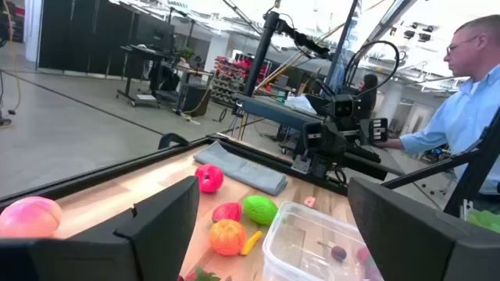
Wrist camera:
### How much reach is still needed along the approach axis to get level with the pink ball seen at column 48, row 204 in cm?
14.9

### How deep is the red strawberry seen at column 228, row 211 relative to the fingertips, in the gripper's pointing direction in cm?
20.9

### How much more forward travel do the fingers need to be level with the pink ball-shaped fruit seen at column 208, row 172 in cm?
29.5

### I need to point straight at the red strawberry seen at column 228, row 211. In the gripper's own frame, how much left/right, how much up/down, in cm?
left by 4.4; down by 15.9

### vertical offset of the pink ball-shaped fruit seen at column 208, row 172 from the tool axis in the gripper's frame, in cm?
down by 14.1

